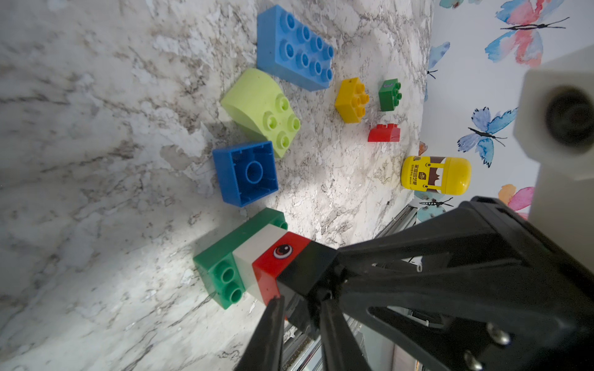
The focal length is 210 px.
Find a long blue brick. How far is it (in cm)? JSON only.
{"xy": [295, 48], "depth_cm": 14.8}
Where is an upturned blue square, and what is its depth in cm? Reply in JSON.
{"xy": [245, 173], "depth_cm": 12.6}
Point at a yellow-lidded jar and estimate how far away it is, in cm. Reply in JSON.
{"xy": [436, 174], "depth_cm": 43.0}
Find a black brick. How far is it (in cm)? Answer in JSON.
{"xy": [308, 260], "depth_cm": 11.1}
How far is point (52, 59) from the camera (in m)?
0.078
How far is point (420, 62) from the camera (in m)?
0.500
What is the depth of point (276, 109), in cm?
14.1
